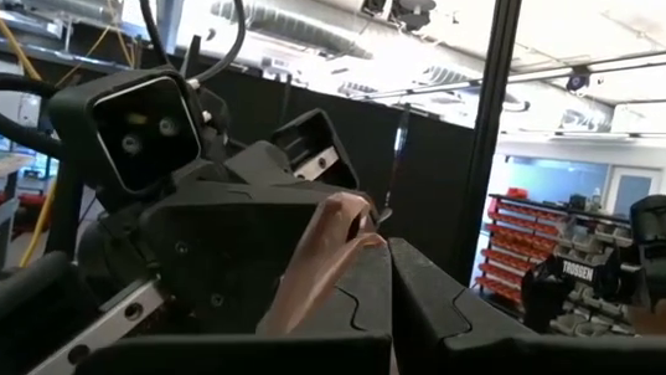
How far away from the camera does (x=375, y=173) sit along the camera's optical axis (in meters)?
2.613

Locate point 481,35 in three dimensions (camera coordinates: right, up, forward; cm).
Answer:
(162.9, 166.1, 429.2)

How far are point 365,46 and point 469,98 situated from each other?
1538mm

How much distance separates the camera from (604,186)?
4856 millimetres

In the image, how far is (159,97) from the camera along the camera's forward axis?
0.590ft

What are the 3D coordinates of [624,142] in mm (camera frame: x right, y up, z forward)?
(3742, 582, 4909)

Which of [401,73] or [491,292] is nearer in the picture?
[491,292]

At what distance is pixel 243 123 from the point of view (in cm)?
230.3

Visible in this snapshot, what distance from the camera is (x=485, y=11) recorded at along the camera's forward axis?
12.434 feet

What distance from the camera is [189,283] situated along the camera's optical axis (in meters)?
0.154

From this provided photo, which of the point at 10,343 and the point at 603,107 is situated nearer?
the point at 10,343

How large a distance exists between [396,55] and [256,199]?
4822mm

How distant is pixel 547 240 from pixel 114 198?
3864mm

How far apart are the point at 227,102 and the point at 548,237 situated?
2907 millimetres

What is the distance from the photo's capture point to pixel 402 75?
4850mm

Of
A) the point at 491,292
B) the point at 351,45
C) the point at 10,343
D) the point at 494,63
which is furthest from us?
the point at 351,45

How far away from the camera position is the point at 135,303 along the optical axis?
0.153m
